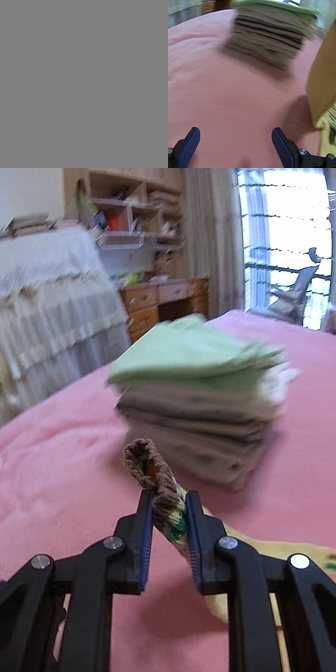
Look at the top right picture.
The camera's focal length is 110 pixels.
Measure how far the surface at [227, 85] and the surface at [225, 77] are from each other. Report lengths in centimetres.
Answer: 2.6 cm
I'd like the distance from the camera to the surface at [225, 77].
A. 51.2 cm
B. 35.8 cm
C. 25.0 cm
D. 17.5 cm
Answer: C
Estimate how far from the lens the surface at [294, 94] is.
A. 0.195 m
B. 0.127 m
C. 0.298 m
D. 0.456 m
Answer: C
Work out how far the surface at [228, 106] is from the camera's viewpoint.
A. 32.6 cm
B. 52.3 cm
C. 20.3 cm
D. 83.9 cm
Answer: C
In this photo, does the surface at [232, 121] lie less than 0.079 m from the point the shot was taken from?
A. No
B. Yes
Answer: A
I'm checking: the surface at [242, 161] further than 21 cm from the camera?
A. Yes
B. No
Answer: B
